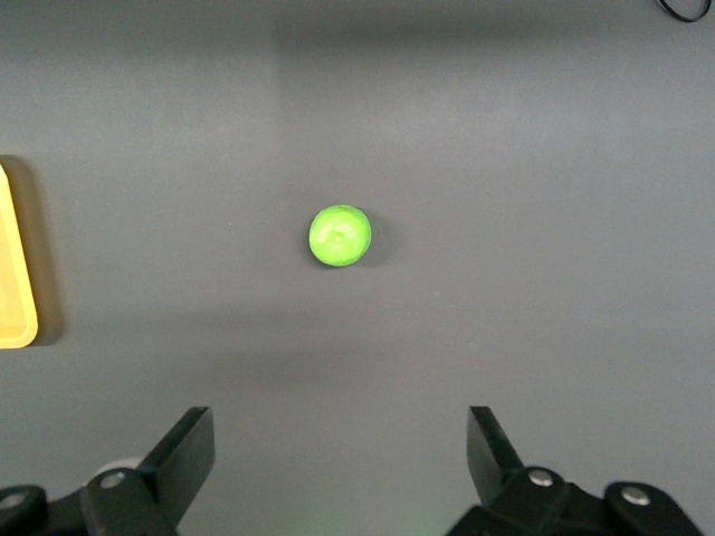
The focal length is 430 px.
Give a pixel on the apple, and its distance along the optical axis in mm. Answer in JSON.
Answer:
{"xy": [341, 235], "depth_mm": 510}

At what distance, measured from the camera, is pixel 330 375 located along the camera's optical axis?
61.7 centimetres

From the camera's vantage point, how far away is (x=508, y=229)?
568 mm

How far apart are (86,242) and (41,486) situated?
40.0 cm

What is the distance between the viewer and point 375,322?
1.964 ft

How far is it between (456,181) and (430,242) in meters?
0.086

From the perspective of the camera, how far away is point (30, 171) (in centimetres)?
56.8

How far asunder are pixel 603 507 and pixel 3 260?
739mm

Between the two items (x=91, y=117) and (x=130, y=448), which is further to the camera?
(x=130, y=448)

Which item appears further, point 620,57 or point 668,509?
point 620,57

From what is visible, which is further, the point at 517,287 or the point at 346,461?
the point at 346,461

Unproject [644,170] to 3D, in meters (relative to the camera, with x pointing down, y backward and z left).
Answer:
(-0.127, -0.548, -0.363)

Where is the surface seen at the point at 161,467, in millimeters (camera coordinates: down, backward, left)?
(53, -115, 54)

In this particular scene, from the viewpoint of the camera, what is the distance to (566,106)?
535 mm

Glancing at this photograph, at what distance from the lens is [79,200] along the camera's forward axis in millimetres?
574

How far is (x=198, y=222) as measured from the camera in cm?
57.6

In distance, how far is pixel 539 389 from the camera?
613 mm

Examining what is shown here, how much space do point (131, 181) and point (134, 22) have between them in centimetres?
19.3
